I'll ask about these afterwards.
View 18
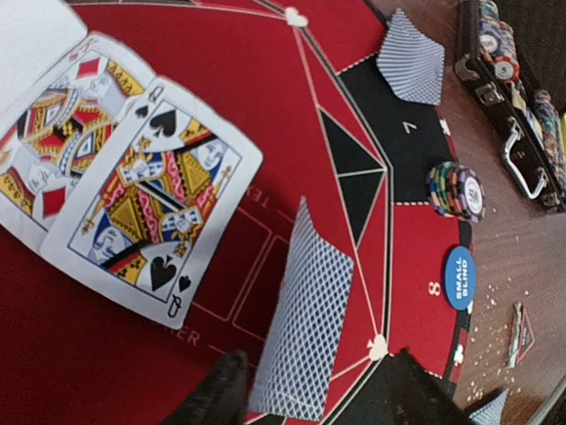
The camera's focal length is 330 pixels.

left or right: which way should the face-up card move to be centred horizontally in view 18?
Right.
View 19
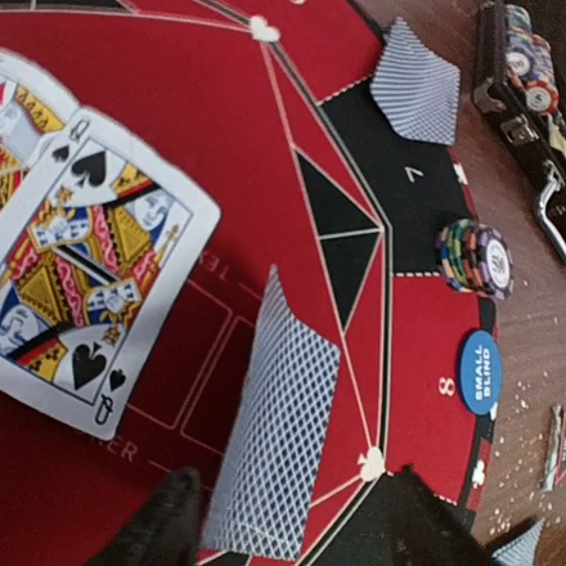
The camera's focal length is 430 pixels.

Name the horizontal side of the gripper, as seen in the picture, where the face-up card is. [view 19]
Left.
